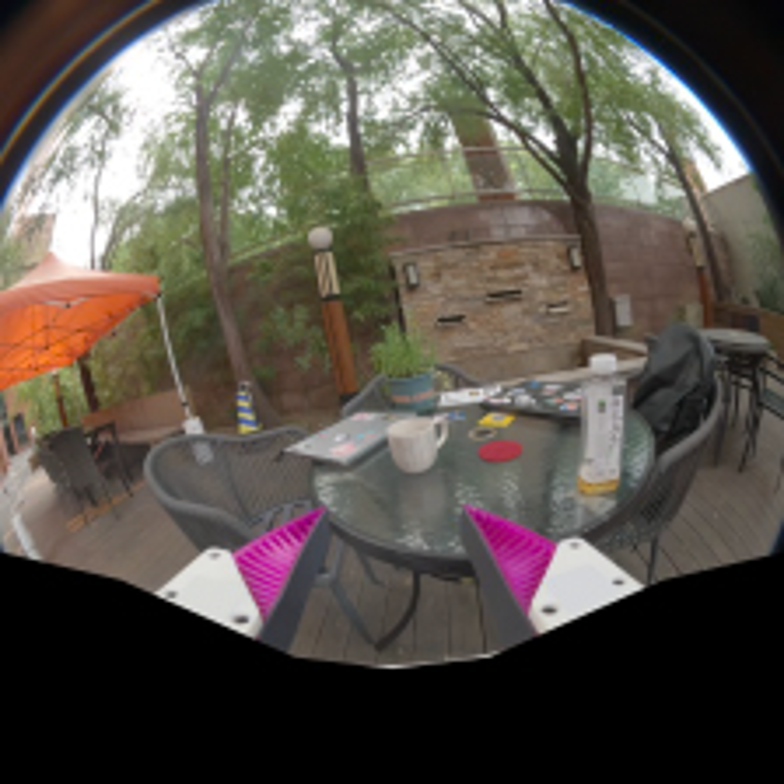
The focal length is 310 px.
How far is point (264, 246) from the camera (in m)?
3.060
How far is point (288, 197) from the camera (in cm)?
291.5
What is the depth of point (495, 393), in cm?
91.8
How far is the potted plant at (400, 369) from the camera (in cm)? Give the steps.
Real span ≈ 15.5 cm
Edge pixels: (380, 371), (432, 367)
Apparent span = sqrt((432 - 380)^2 + (371 - 367)^2) = 52 px
Depth = focal length * real span / apparent span = 310 * 15.5 / 52 = 92.4 cm
